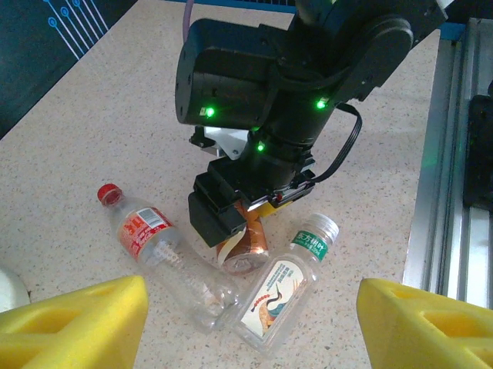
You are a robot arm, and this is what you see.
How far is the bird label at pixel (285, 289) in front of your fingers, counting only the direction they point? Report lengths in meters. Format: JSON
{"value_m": 0.153}
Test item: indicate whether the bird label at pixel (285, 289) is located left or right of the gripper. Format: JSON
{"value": "right"}
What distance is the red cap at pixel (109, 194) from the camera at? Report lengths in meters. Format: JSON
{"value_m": 0.408}
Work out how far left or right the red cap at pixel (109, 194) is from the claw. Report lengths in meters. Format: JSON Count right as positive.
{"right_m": -0.194}
